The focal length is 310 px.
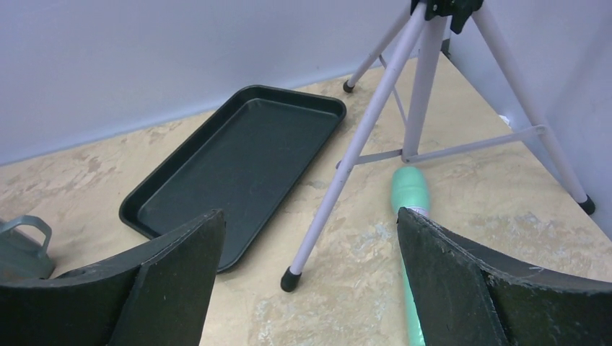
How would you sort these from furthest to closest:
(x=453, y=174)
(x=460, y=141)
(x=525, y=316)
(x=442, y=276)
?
(x=460, y=141) > (x=453, y=174) > (x=442, y=276) > (x=525, y=316)

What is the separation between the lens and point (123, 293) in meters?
0.071

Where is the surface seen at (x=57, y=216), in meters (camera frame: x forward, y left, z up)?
(0.520, 0.428, -0.066)

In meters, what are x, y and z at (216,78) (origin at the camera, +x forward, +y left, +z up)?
(0.626, 0.190, 0.197)

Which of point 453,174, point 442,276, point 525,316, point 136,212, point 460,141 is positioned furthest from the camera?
point 136,212

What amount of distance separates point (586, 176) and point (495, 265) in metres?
0.402

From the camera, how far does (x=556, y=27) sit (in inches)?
14.58

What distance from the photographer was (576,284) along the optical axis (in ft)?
0.213

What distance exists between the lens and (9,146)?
2.207 feet

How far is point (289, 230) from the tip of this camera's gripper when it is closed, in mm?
267

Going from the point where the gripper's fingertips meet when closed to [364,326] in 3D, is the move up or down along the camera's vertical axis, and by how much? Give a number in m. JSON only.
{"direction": "down", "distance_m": 0.125}

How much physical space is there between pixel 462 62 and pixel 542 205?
350 millimetres

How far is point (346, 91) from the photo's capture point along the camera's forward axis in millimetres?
575

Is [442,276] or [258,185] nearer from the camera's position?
[442,276]

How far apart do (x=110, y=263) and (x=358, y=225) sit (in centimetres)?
33.3

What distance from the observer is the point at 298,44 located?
597mm

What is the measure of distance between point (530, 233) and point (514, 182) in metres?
0.073

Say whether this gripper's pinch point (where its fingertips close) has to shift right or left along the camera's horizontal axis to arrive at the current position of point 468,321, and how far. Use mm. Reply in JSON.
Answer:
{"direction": "right", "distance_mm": 43}

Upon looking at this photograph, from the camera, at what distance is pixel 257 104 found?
61.2cm

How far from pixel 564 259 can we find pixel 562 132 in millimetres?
169

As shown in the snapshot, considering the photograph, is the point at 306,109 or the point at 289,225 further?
the point at 306,109

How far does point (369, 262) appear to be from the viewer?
359mm

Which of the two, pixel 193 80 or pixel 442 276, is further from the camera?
pixel 193 80

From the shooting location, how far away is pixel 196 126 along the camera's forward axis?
1.995ft

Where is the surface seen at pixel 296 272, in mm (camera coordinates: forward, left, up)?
(339, 17, -103)

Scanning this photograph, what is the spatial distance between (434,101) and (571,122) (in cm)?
18.9

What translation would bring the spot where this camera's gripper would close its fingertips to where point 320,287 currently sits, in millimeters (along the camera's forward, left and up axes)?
(205, -12, -98)
